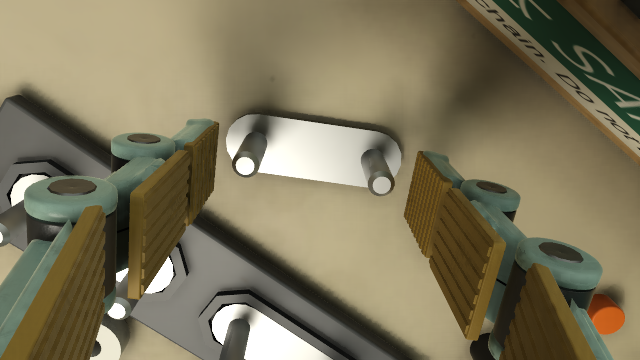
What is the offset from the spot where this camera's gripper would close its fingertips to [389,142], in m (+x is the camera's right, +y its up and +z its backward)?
(0.037, 0.022, -0.048)

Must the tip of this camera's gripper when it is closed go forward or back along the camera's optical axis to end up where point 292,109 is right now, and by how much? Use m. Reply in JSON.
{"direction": "forward", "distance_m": 0.047}

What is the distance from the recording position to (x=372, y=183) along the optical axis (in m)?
0.21

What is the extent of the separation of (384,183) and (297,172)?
5.6 centimetres

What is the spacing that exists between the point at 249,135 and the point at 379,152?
0.07m

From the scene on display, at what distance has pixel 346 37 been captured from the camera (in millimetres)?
236

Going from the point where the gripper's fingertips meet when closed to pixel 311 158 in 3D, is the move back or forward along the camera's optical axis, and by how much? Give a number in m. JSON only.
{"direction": "forward", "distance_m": 0.050}

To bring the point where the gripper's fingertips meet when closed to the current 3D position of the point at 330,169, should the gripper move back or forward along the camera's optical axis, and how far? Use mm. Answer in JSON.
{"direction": "forward", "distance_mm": 52}

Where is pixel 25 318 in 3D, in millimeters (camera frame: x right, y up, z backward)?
(-45, -21, -76)

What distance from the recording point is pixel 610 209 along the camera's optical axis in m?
0.27

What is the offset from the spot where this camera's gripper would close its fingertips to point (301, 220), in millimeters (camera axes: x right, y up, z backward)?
(-8, -19, -67)

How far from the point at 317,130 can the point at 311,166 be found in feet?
0.06

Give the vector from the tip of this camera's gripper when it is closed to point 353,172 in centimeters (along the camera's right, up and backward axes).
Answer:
(2.0, 0.7, -5.3)

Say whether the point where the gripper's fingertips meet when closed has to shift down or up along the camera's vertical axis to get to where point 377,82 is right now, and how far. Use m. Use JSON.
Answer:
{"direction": "up", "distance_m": 0.051}

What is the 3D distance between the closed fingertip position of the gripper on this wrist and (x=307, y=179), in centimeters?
5.9

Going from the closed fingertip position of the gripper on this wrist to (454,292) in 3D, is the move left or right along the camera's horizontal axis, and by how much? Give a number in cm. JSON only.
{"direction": "right", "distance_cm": 4.5}

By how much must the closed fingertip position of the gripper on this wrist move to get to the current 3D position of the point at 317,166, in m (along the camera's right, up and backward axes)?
(0.001, 0.010, -0.052)

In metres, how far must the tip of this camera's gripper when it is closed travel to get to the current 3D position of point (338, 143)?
0.05

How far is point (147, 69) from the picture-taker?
240 mm

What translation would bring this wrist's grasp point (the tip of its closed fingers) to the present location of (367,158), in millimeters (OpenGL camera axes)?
(25, 13, -37)
